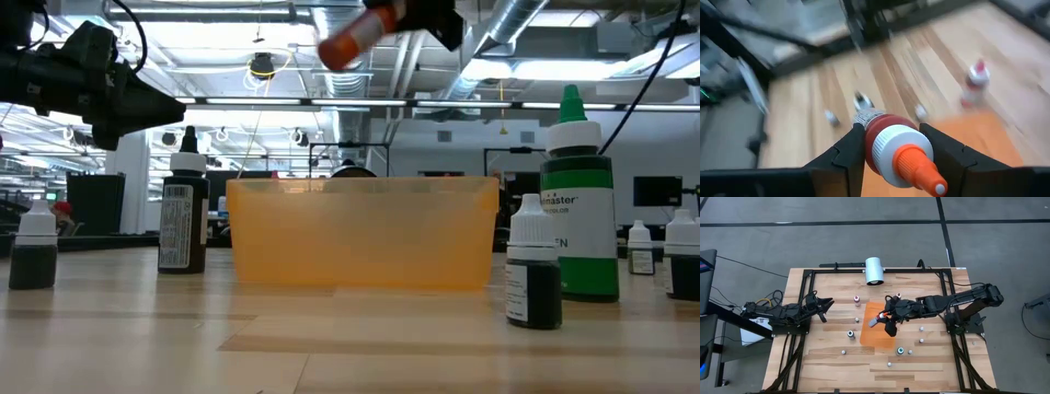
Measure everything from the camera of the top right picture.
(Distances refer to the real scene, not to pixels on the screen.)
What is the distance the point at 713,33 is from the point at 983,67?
0.596 metres

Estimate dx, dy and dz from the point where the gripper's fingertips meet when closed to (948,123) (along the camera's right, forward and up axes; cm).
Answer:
(13.6, 24.8, -2.9)

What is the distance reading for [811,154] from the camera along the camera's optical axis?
39.4cm

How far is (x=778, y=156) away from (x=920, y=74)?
0.393m

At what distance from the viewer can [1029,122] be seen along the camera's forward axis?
1.050 ft

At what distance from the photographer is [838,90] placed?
0.486 meters

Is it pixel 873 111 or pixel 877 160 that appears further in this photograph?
pixel 873 111

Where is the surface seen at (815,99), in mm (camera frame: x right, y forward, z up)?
(-165, 488, 1)

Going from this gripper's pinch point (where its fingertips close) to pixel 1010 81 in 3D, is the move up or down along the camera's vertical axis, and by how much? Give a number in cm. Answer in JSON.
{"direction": "up", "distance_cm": 5.6}

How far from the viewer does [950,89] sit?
15.74 inches

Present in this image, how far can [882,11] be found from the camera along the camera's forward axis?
51.8 centimetres

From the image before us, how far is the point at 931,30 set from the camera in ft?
1.736

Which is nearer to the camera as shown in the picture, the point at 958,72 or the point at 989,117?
the point at 989,117

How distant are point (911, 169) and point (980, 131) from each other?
322mm

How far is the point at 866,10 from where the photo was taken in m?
0.486

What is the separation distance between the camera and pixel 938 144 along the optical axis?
0.077m

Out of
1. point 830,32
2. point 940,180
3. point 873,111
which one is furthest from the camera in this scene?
point 830,32

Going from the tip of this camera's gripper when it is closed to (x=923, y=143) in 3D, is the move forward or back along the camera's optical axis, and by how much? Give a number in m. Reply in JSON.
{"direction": "back", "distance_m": 0.027}

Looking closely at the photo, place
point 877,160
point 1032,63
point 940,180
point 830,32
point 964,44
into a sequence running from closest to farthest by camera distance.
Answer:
point 940,180, point 877,160, point 1032,63, point 964,44, point 830,32

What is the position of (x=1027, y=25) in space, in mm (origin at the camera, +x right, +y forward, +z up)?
(383, 441, 186)

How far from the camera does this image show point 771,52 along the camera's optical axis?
66.7 cm

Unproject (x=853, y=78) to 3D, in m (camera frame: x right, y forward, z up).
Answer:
(-0.062, 0.497, 0.059)

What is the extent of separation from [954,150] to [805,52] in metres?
0.625

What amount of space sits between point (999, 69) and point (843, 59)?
1.367 feet

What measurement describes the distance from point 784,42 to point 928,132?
20.81 inches

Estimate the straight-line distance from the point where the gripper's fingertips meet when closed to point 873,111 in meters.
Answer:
0.025

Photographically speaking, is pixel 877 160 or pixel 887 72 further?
pixel 887 72
